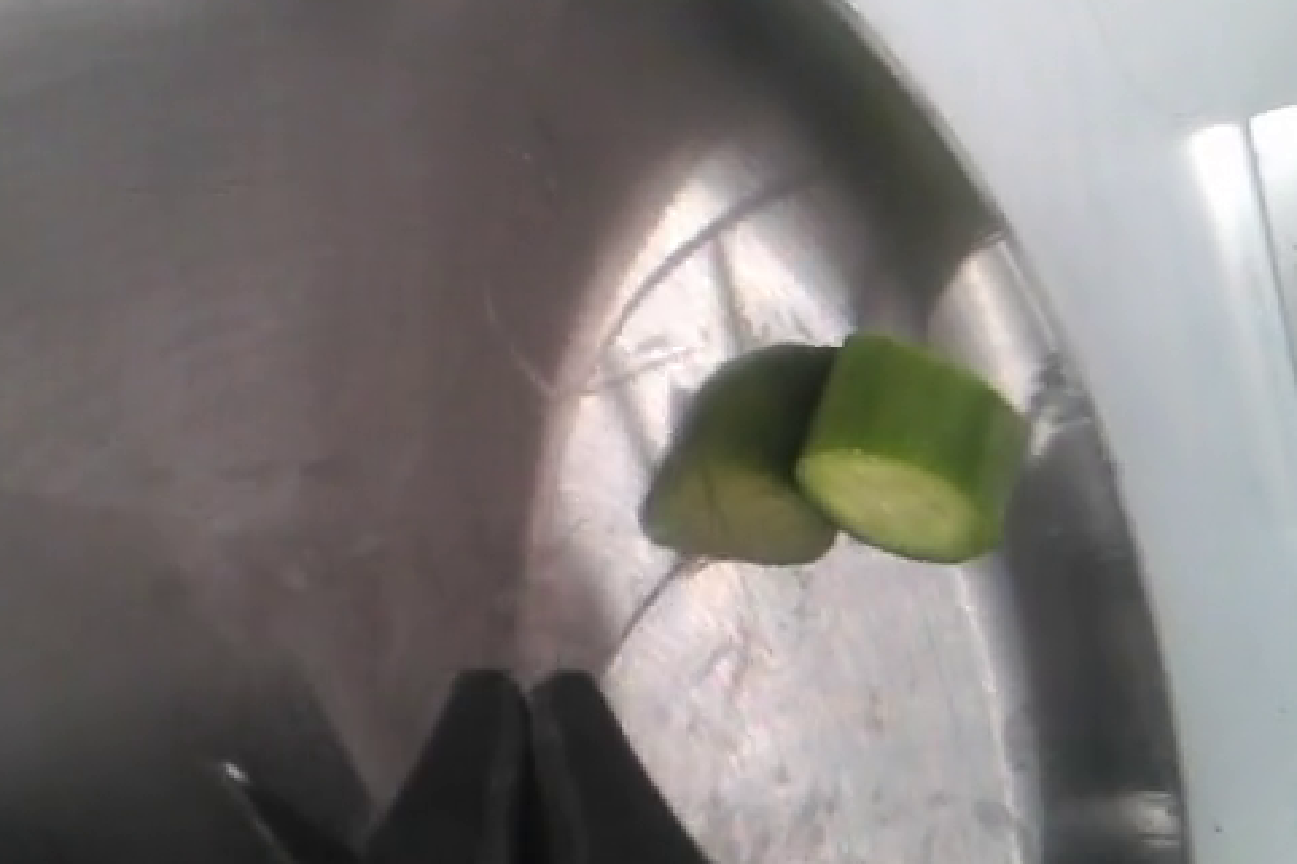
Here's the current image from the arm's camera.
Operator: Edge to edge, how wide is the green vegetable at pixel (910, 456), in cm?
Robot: 2.7 cm
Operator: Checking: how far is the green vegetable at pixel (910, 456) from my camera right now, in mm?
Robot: 173 mm from the camera.
